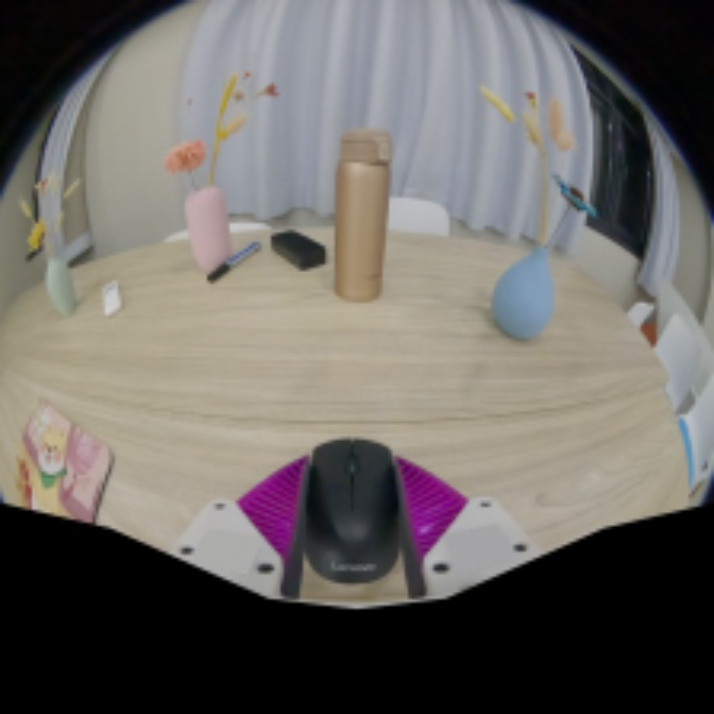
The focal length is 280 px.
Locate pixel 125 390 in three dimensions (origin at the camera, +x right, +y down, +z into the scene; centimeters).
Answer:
(-25.2, 3.8, 22.1)

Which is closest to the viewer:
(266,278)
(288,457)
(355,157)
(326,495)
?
(326,495)

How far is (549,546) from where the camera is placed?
0.14 meters

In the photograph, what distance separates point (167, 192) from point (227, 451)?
1.13 m

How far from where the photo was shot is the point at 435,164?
78.0 centimetres

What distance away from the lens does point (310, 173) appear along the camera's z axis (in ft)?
2.58

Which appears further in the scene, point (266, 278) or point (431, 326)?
point (266, 278)

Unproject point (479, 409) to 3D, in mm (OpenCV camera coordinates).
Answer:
(116, 51, 244)

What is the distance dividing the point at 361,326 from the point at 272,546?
0.27m

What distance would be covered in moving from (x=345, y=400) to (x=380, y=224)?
0.659ft

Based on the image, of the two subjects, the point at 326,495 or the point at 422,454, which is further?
the point at 422,454

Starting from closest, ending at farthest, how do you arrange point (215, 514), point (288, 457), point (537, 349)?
point (215, 514)
point (288, 457)
point (537, 349)

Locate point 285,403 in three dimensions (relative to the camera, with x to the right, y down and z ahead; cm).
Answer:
(-6.3, 4.2, 23.6)

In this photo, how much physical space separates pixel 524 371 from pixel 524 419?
7.3cm

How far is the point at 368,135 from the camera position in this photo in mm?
220

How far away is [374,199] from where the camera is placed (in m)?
0.27

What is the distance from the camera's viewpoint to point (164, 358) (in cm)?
26.1

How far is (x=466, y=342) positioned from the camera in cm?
31.6

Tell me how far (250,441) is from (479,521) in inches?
7.11

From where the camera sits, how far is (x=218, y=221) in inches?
14.23

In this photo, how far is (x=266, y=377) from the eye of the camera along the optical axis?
10.07 inches

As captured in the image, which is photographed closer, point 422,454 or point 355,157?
point 422,454

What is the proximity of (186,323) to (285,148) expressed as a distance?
0.75 metres
